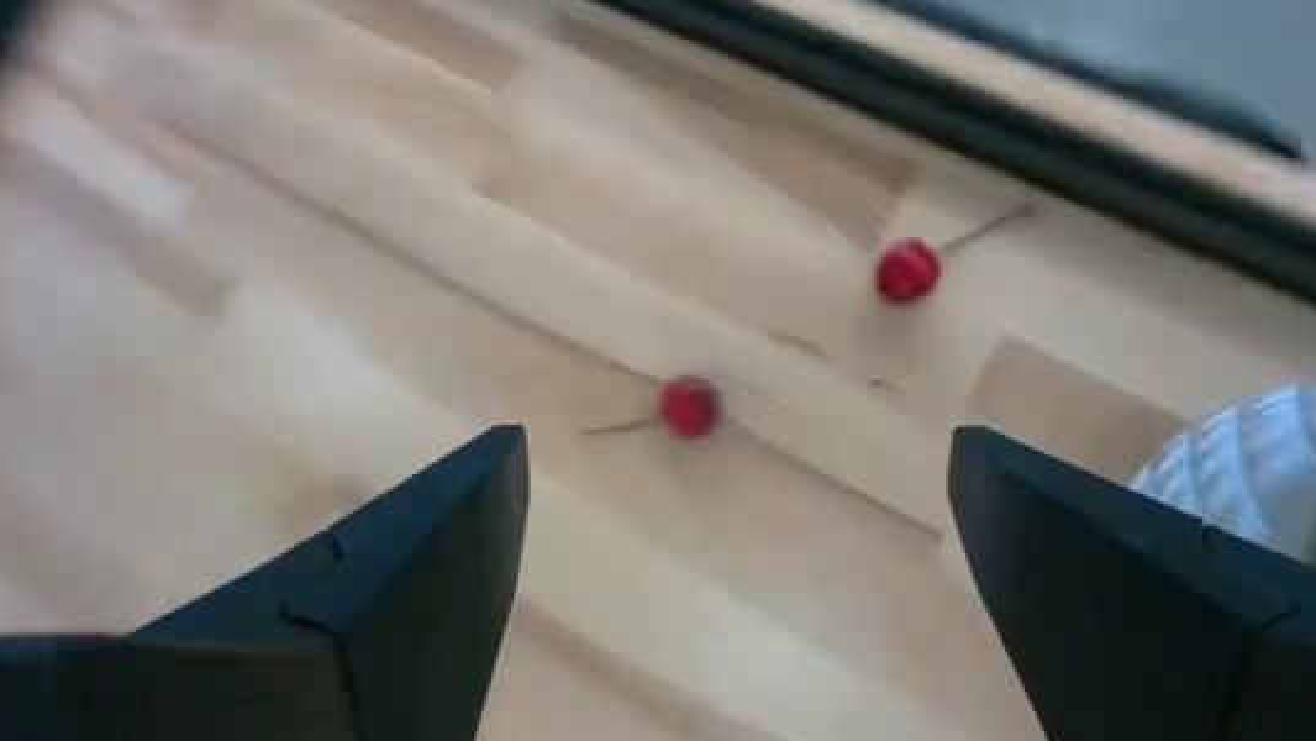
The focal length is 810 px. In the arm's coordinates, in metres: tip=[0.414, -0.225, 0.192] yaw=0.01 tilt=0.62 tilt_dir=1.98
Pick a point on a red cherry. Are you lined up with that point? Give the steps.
Red cherry: pixel (692, 408)
Spot straight below the gripper: (855, 480)
Gap right in the picture: about -0.056 m
Gap up in the picture: about 0.026 m
Picture right, in the arm's axes = (cos(yaw), sin(yaw)) = (cos(0.01), sin(0.01)) = (1.000, 0.010)
Picture up, in the arm's axes = (-sin(yaw), cos(yaw)) = (-0.010, 1.000)
Move = gap right * picture right + gap up * picture up = -0.056 * (1.000, 0.010) + 0.026 * (-0.010, 1.000) = (-0.056, 0.025) m
New position = tip + move = (0.414, -0.225) + (-0.056, 0.025) = (0.358, -0.200) m
Distance to move = sqrt((-0.056)^2 + 0.025^2) = 0.061 m
Lined up (within 0.02 m)? 0.061 >= 0.02, so no
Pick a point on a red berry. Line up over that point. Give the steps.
Red berry: pixel (912, 265)
Spot straight below the gripper: (855, 480)
Gap right in the picture: about 0.024 m
Gap up in the picture: about 0.075 m
Picture right, in the arm's axes = (cos(yaw), sin(yaw)) = (cos(0.01), sin(0.01)) = (1.000, 0.010)
Picture up, in the arm's axes = (-sin(yaw), cos(yaw)) = (-0.010, 1.000)
Move = gap right * picture right + gap up * picture up = 0.024 * (1.000, 0.010) + 0.075 * (-0.010, 1.000) = (0.023, 0.075) m
New position = tip + move = (0.414, -0.225) + (0.023, 0.075) = (0.437, -0.150) m
Distance to move = sqrt(0.023^2 + 0.075^2) = 0.078 m
Lined up before moving (within 0.02 m)? 0.078 >= 0.02, so no
